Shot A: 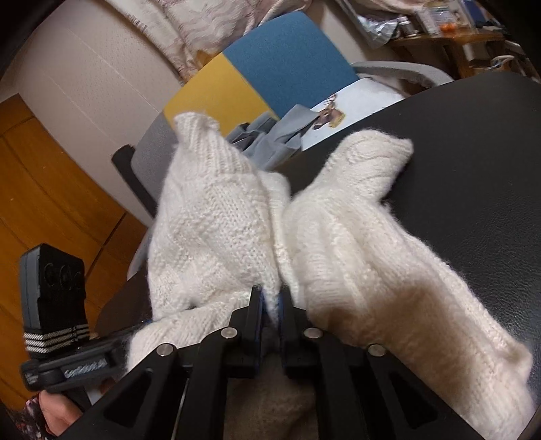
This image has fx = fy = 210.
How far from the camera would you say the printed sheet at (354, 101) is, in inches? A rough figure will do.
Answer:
19 in
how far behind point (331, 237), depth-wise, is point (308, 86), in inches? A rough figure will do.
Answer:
19 in
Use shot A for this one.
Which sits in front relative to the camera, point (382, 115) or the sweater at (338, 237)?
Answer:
The sweater at (338, 237)
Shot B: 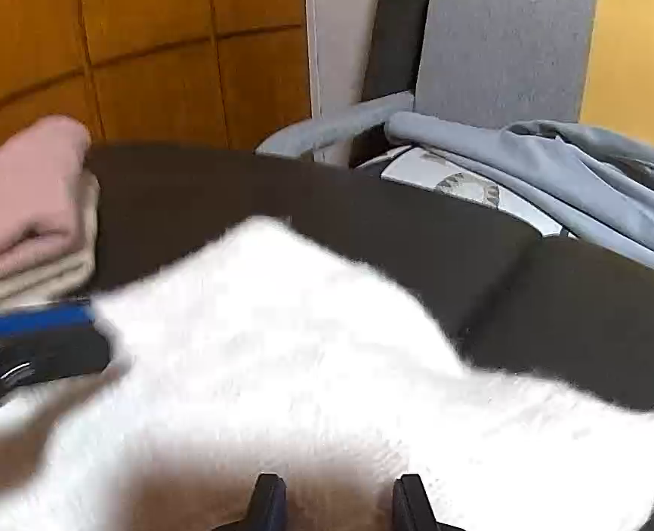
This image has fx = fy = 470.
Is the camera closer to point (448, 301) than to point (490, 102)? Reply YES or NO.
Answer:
YES
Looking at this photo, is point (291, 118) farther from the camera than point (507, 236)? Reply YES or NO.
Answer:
YES
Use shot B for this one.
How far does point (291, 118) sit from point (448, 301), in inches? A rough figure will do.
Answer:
53 in
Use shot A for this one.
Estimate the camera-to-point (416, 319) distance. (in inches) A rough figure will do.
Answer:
3 in
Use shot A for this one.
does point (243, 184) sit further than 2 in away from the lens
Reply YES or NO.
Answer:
YES
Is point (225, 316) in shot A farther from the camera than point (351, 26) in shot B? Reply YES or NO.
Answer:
NO
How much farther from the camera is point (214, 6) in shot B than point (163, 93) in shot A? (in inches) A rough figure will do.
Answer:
12 in
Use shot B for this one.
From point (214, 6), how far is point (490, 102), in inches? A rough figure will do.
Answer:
31 in
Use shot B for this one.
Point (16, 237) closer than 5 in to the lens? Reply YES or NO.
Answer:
NO
